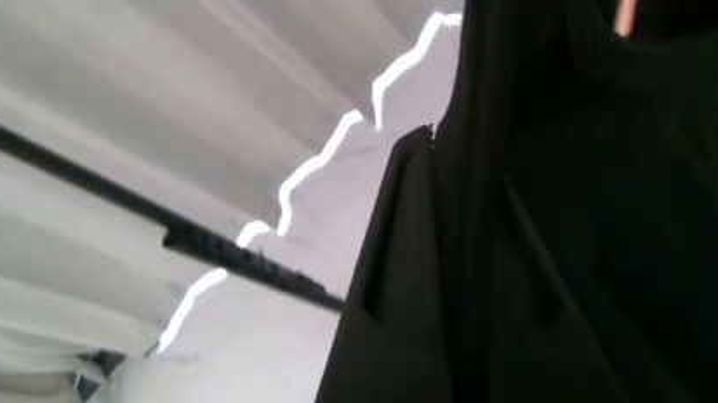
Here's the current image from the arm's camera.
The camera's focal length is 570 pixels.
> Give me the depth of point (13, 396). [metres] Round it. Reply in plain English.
The z-distance from the camera to point (13, 396) is 1.56m.
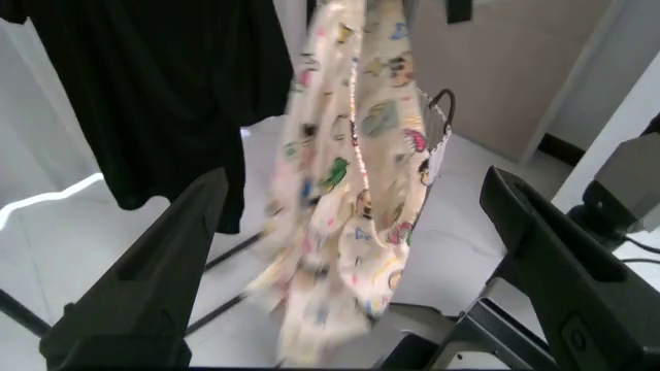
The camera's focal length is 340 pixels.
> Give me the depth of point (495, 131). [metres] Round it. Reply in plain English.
The z-distance from the camera to point (495, 131) is 1.60m.
